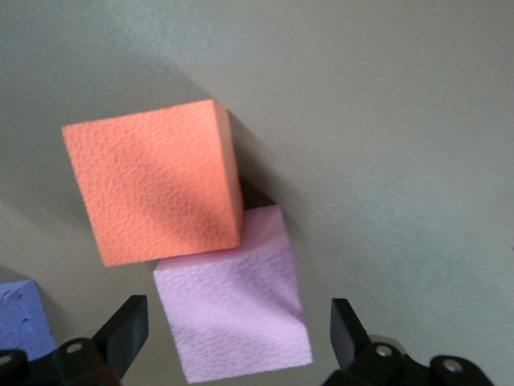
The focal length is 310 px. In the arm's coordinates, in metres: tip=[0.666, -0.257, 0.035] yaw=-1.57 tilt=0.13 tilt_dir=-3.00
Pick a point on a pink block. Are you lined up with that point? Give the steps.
Pink block: pixel (233, 313)
Spot straight below the gripper: (239, 314)
Offset right in the image ≈ -0.002 m
Offset up in the image ≈ 0.018 m
Image right, in the arm's axes = (cos(yaw), sin(yaw)) = (cos(-1.57), sin(-1.57)) = (0.001, -1.000)
Image up, in the arm's axes = (-sin(yaw), cos(yaw)) = (1.000, 0.001)
Move = offset right × image right + offset up × image up = -0.002 × (0.001, -1.000) + 0.018 × (1.000, 0.001) = (0.018, 0.002) m
Target = tip + move = (0.666, -0.257) + (0.018, 0.002) = (0.684, -0.255) m
Distance to move = √(0.018² + 0.002²) = 0.018 m
Lined up (within 0.02 m)? 0.018 < 0.02, so yes
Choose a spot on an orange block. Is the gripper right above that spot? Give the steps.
Orange block: pixel (153, 193)
Spot straight below the gripper: (239, 314)
Offset right in the image ≈ -0.031 m
Offset up in the image ≈ 0.072 m
Image right, in the arm's axes = (cos(yaw), sin(yaw)) = (cos(-1.57), sin(-1.57)) = (0.001, -1.000)
Image up, in the arm's axes = (-sin(yaw), cos(yaw)) = (1.000, 0.001)
Move = offset right × image right + offset up × image up = -0.031 × (0.001, -1.000) + 0.072 × (1.000, 0.001) = (0.072, 0.031) m
Target = tip + move = (0.666, -0.257) + (0.072, 0.031) = (0.738, -0.226) m
Distance to move = √(0.072² + 0.031²) = 0.078 m
Lined up (within 0.02 m)? 0.078 ≥ 0.02, so no
